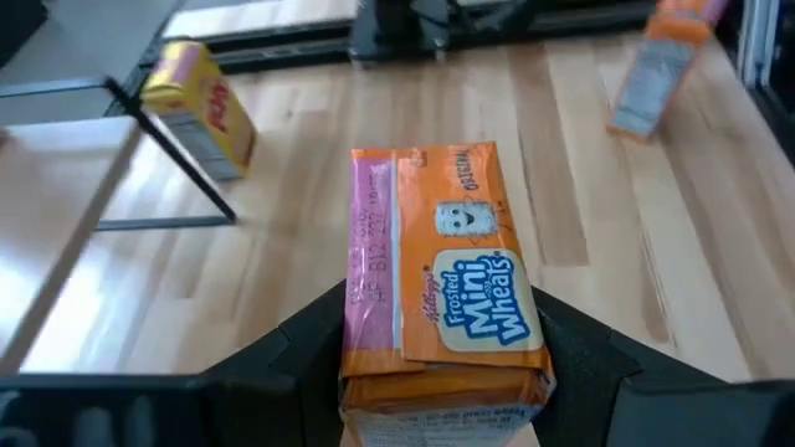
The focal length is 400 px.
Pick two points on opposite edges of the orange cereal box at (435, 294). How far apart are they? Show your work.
Actual size ≈ 3.8 cm
Opposite edges: (347, 296), (531, 293)
Size in the image = √((531 − 347)² + (296 − 293)²) = 184 px
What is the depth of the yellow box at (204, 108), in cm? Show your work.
Actual size ≈ 12.8 cm
Opposite edges: (160, 61), (250, 157)
Size in the image = √((250 − 160)² + (157 − 61)²) = 132 px
Depth = focal length × actual size / size in the image = 400 × 12.8 / 132 = 38.8 cm
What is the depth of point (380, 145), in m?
0.445
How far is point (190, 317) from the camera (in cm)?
36.9
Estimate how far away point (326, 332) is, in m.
0.073
